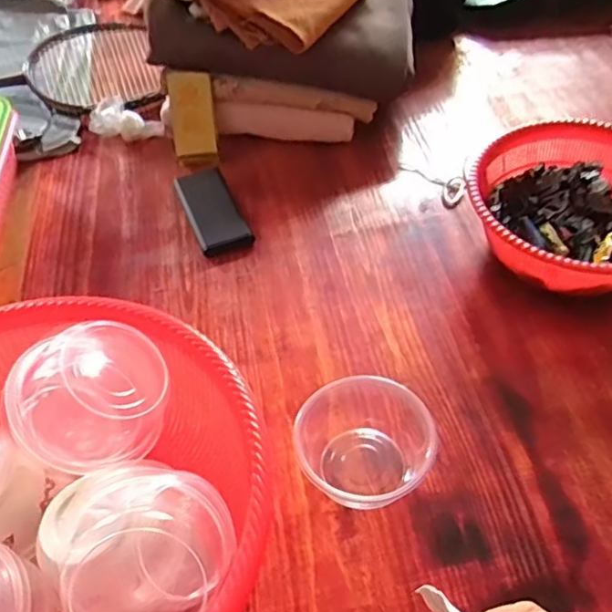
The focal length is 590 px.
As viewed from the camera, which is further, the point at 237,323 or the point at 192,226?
the point at 192,226

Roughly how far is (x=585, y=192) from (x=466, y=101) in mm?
289

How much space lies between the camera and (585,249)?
61.0 cm

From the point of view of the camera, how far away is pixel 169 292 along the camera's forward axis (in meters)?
0.671

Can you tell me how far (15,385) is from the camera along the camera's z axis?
425 mm

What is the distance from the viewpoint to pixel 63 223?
762mm

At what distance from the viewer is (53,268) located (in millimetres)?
707

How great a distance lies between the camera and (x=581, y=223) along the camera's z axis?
0.638 metres

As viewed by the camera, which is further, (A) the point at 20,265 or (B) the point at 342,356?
(A) the point at 20,265

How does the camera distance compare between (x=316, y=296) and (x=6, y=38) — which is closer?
(x=316, y=296)

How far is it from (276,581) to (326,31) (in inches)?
24.44

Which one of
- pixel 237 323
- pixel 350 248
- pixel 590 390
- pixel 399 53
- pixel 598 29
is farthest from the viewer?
pixel 598 29

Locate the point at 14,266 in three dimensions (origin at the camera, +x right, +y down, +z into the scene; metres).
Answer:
(-0.345, -0.045, 0.714)

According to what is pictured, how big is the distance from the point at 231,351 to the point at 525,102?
589 millimetres

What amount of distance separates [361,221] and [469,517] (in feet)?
1.249

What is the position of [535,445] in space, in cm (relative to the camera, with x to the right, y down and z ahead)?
(21.0, 12.8, 52.7)

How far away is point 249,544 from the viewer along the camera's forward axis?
14.21 inches

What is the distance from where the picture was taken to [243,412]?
0.427 m

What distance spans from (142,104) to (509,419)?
68.6 cm

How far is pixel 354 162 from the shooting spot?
80.6 cm

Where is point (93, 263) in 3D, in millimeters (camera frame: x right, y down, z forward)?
(-249, -49, 707)

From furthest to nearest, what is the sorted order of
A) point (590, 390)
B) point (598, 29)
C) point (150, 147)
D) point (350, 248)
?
point (598, 29), point (150, 147), point (350, 248), point (590, 390)

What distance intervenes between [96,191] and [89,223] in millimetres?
61
